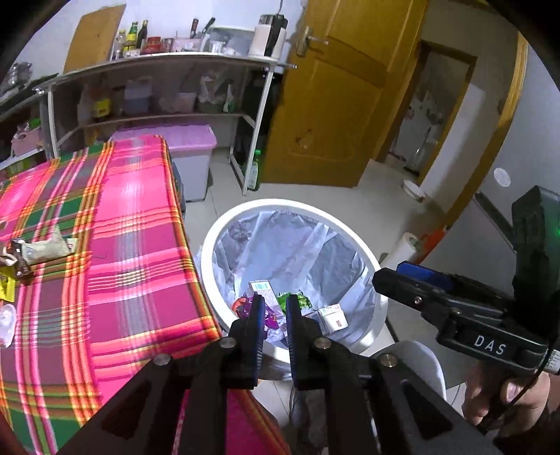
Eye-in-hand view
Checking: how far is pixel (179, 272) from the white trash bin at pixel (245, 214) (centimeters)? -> About 14.4 centimeters.
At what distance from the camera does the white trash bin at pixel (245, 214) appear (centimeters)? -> About 29.3 centimeters.
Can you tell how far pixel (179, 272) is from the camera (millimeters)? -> About 172 millimeters.
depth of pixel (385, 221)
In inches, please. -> About 54.4 inches.
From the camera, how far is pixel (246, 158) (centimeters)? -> About 109.4 centimeters.
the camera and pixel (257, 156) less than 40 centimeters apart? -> No.
